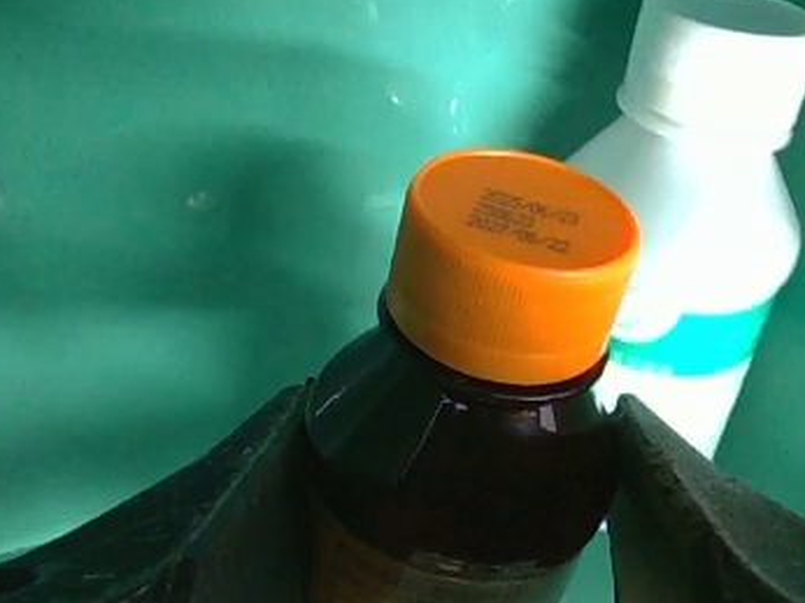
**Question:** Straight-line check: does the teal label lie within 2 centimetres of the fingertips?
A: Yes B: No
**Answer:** B

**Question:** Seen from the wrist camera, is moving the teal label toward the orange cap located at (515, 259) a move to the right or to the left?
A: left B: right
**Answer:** A

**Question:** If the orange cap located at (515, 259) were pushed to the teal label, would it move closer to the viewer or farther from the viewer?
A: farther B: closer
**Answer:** A

